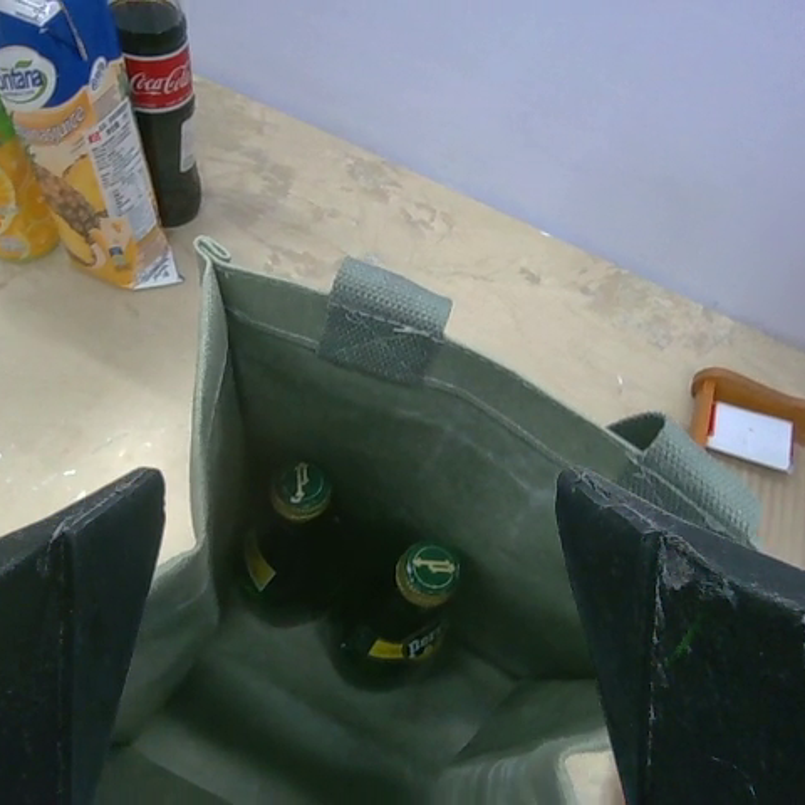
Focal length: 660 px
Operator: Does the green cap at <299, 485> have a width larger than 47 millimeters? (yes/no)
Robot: no
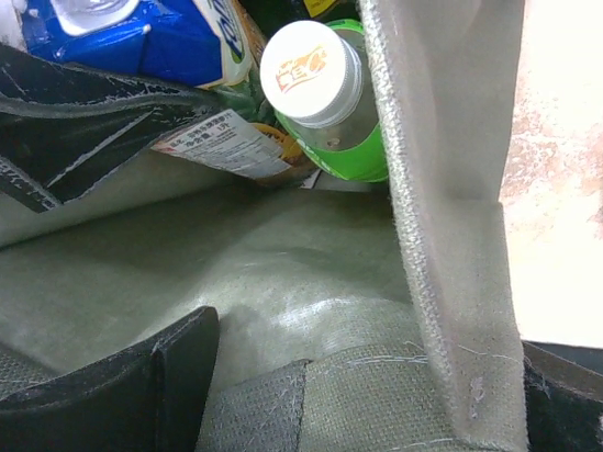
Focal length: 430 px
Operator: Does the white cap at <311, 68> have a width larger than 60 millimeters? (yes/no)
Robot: no
